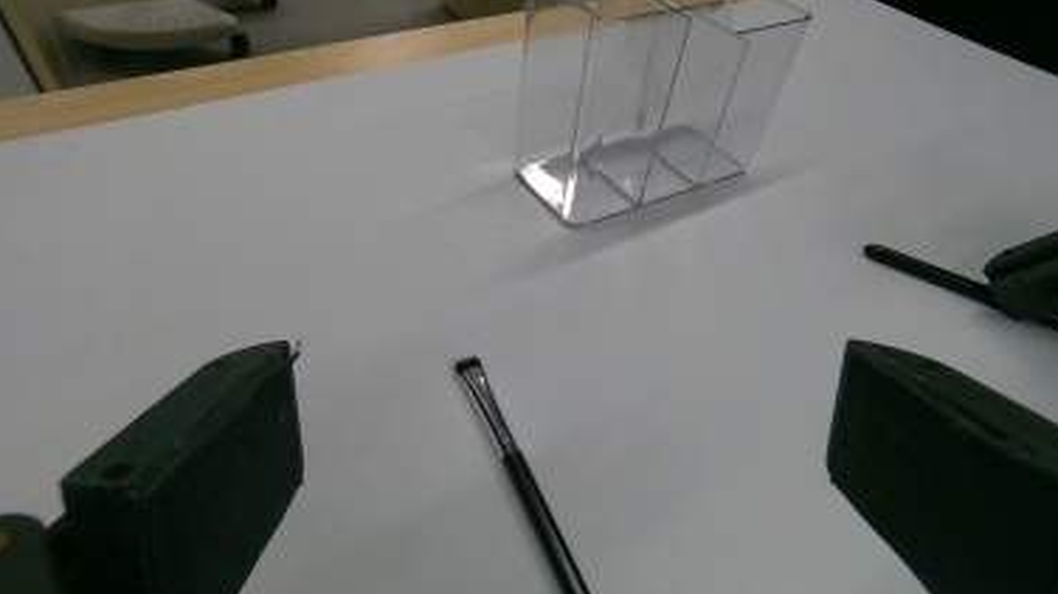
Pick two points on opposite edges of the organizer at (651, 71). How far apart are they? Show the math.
True span ≈ 13.3 cm
Opposite edges: (521, 109), (772, 109)
Span in pixels = 772 - 521 = 251 px
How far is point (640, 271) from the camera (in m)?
0.287
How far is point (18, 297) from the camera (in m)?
0.250
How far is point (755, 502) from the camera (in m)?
0.209
